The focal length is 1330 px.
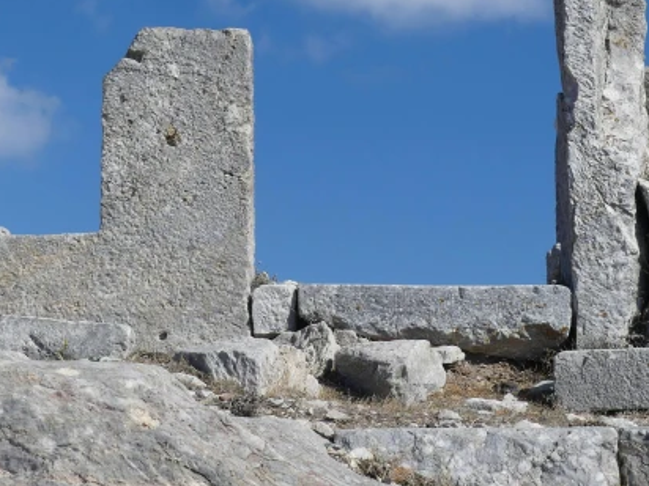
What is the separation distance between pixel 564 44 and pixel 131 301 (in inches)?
127

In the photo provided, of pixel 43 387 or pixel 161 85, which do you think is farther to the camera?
pixel 161 85

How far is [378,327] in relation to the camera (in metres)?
8.30

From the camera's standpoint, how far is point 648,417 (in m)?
7.48

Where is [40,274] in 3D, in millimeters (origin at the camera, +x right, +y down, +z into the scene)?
(-1804, 197, 8609)

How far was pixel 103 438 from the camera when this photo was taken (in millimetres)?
4415

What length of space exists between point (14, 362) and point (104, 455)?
512mm

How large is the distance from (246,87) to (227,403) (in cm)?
285

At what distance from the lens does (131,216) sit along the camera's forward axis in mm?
8549

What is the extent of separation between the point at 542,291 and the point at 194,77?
261 centimetres

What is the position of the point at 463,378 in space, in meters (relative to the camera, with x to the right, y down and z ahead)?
(0.86, 0.83, 8.16)

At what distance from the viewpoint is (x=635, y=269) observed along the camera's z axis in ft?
27.1

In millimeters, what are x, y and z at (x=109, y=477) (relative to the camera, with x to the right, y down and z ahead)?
(-687, 751, 4351)

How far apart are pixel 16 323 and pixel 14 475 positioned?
3635mm

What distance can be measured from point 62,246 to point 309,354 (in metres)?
1.81

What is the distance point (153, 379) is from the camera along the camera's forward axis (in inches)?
186

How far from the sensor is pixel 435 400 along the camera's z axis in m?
7.59

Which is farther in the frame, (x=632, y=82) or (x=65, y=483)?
(x=632, y=82)

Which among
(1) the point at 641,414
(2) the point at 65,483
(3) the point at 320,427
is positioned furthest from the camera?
(1) the point at 641,414

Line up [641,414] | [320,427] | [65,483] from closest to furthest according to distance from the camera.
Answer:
[65,483], [320,427], [641,414]

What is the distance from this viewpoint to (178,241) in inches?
335

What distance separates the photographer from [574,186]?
8.31m

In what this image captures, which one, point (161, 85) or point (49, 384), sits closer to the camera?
point (49, 384)
